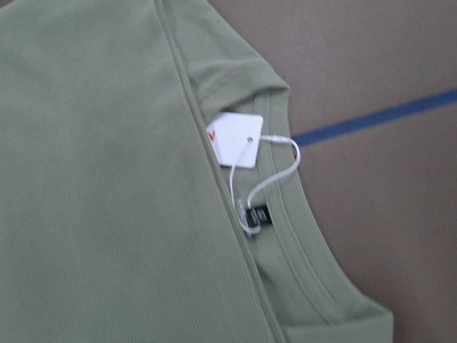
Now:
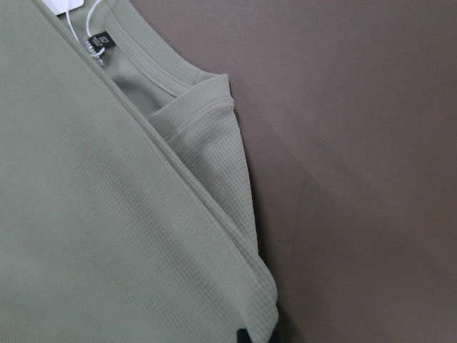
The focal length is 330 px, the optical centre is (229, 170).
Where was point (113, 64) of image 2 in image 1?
[263, 246]
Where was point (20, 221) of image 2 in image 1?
out of view
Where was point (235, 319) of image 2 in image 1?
out of view
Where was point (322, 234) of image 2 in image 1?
out of view
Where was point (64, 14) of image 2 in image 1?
[229, 168]
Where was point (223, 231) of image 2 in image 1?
out of view
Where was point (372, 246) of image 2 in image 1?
out of view
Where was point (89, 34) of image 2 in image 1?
[249, 204]
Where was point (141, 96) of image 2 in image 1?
[283, 298]
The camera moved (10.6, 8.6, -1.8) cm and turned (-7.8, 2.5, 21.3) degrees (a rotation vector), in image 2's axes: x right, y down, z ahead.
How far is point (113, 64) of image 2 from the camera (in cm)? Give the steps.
Same point in image 1: (263, 246)
Lens distortion: small
With the camera's turn undone = (263, 246) rotated by (7.8, -2.5, -21.3) degrees = (265, 186)
Parallax in x = 265 − 113 = 152 px
Pixels from centre = 265 − 229 = 36 px
Depth = (focal length × move right − pixels from centre × move ahead) ÷ parallax = (330 × 10.6 − 36 × (-1.8)) ÷ 152 = (3498 − (-64.8)) ÷ 152 = 3562.8 ÷ 152 = 23.4 cm
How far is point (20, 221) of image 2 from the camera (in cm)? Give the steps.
Same point in image 1: out of view, so can't triangulate
Depth by eye ≈ 23.8 cm
